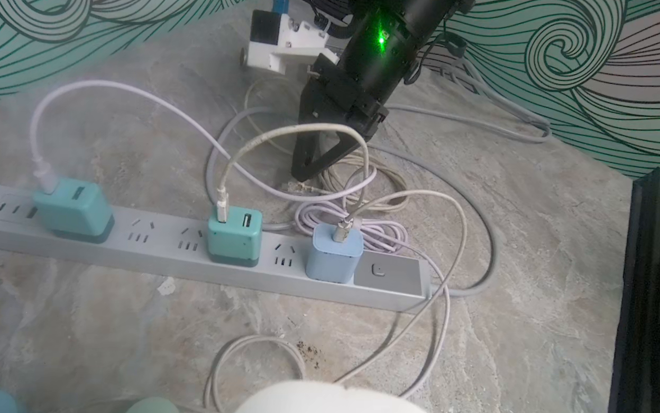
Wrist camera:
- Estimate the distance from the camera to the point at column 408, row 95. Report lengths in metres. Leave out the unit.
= 0.585
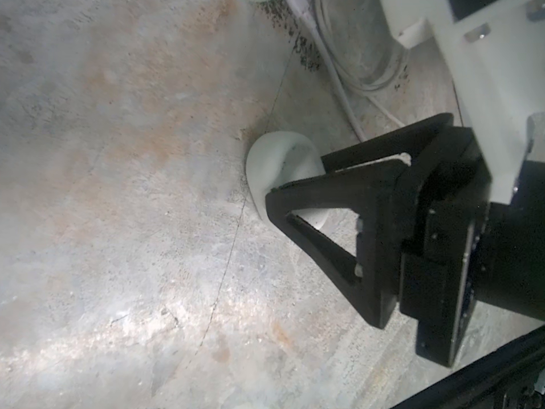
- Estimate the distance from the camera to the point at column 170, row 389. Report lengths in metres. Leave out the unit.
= 0.218
